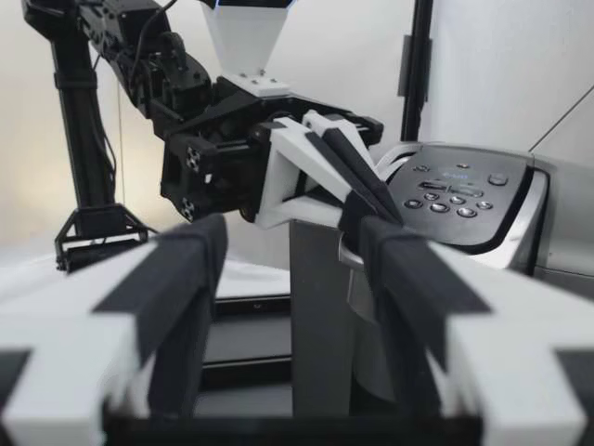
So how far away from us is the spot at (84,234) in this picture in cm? 66.9 cm.
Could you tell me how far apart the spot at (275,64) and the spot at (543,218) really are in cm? 65.6 cm.
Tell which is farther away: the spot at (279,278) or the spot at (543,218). The spot at (279,278).
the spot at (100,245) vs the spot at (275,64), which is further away The spot at (275,64).
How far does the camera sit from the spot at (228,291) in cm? 95.6 cm.
